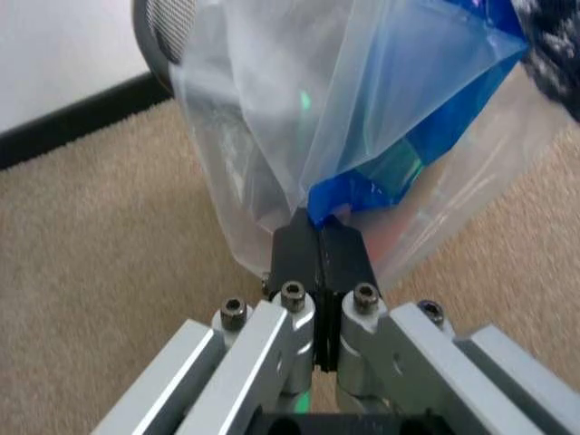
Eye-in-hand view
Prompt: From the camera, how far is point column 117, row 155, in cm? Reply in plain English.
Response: The distance between the lens and point column 117, row 155 is 51.0 cm.

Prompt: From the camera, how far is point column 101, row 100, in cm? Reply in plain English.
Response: The distance between the lens and point column 101, row 100 is 50.8 cm.

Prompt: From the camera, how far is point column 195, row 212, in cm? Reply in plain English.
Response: The distance between the lens and point column 195, row 212 is 44.3 cm.

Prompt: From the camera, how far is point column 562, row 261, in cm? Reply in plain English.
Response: The distance between the lens and point column 562, row 261 is 34.2 cm.

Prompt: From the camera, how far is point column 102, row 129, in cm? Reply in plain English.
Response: The distance between the lens and point column 102, row 129 is 53.7 cm.

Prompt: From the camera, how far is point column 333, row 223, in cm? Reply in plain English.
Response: The distance between the lens and point column 333, row 223 is 12.6 cm.

